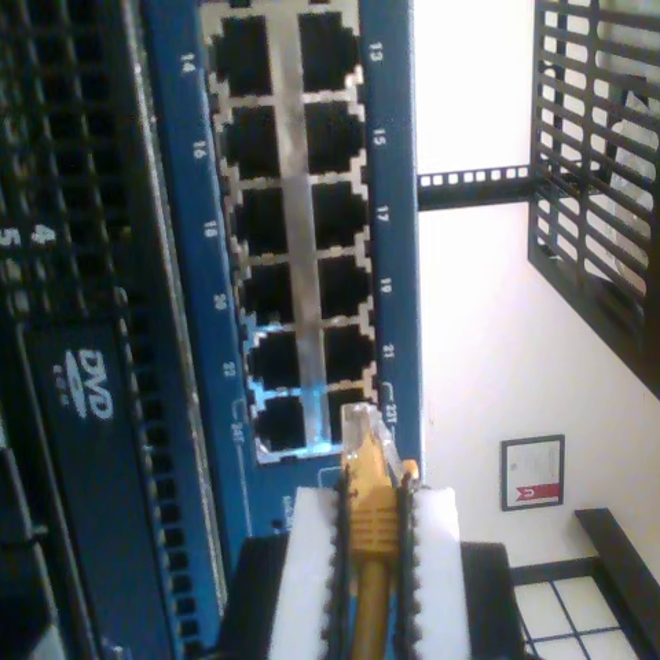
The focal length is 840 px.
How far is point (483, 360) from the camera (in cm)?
368.7
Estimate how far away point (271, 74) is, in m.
0.140
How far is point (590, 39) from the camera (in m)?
0.454
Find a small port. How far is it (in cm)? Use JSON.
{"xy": [340, 209], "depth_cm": 15.2}
